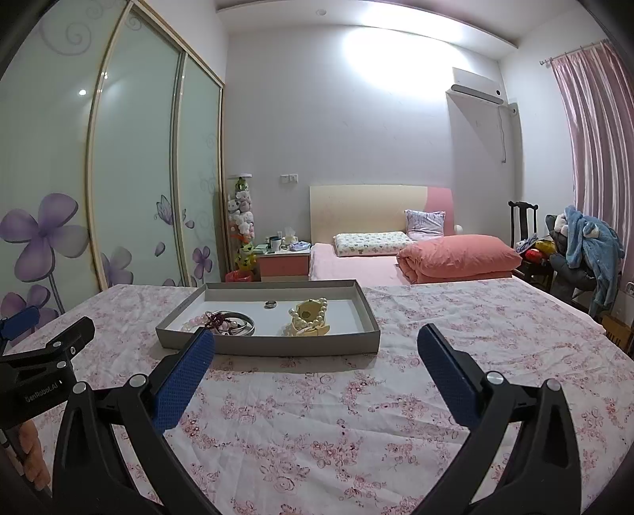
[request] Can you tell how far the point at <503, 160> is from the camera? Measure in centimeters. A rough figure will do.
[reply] Estimated at 217 cm.
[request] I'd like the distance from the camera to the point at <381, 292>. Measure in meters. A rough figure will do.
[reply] Approximately 0.51 m.
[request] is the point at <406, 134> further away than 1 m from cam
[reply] Yes
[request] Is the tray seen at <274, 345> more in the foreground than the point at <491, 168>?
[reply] Yes
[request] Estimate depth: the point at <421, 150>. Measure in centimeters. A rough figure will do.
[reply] I'd estimate 219 cm.
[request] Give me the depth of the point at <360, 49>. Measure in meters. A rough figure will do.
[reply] 1.93 m, roughly.
